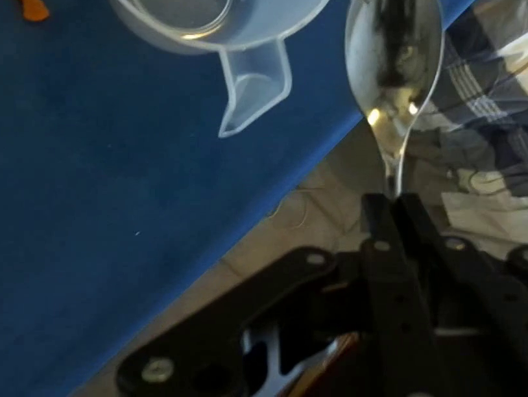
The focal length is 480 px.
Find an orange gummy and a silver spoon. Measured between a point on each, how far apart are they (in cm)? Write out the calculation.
Orange gummy: at (34, 9), depth: about 29.4 cm
Silver spoon: at (395, 12), depth: about 16.5 cm
Difference in the image plane: about 20.4 cm
Depth difference = 29.4 - 16.5 = 12.9 cm
Total distance = sqrt(difference in the image plane^2 + depth difference^2) = sqrt(20.4^2 + 12.9^2) = 24.1 cm
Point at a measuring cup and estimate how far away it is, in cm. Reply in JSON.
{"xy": [228, 4], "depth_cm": 35.4}
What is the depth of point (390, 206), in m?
0.166
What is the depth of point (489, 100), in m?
0.909
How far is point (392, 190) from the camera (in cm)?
17.0
